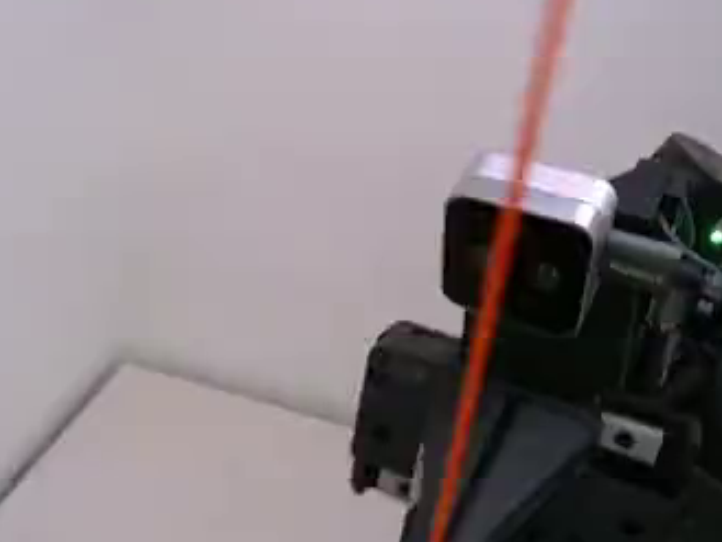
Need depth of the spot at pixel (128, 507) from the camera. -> About 83.7 cm
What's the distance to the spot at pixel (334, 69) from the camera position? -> About 87.8 cm
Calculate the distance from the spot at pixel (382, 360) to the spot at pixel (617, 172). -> About 66.5 cm
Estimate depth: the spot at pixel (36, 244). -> About 77.7 cm
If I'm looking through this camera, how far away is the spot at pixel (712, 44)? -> About 80.5 cm
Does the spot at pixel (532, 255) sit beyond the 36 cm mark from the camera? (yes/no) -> No
